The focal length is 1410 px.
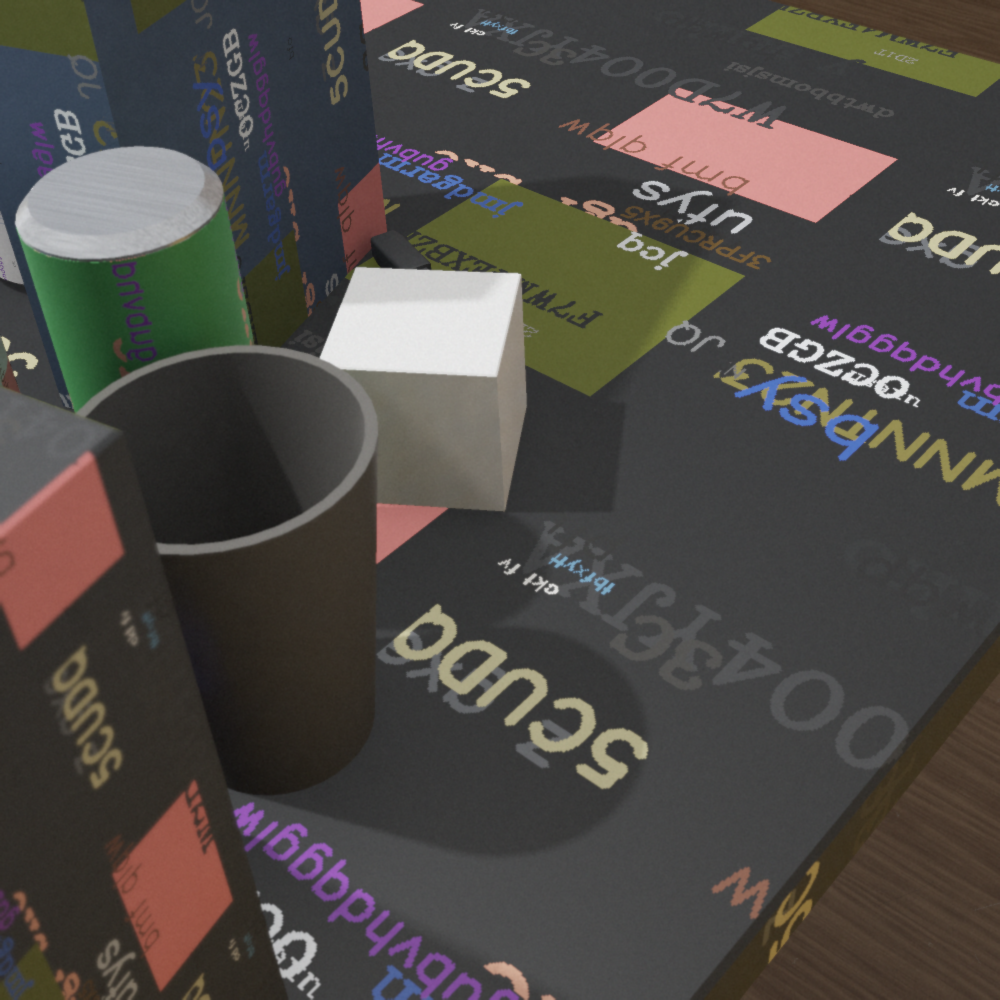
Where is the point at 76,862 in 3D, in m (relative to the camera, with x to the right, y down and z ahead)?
(-0.069, 0.059, 0.229)

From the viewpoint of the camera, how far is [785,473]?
46.9 cm

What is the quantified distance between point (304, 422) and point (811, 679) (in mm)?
161

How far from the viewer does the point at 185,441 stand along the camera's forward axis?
0.370 meters

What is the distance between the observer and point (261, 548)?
0.308 meters

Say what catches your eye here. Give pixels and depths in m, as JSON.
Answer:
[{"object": "cup", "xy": [280, 584], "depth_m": 0.319}]

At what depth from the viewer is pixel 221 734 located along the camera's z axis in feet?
1.182

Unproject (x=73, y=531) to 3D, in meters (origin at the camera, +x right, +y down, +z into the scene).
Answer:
(-0.062, 0.005, 0.204)

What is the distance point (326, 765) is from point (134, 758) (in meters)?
0.148

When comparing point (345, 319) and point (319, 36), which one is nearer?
point (345, 319)

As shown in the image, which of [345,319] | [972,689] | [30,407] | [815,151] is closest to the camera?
[30,407]

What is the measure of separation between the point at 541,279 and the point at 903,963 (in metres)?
0.854

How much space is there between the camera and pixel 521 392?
48.5 centimetres

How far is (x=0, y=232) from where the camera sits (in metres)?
0.552

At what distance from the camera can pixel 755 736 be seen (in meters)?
0.389

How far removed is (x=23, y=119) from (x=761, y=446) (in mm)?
259

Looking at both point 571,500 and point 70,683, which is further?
point 571,500

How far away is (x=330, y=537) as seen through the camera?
1.051 feet
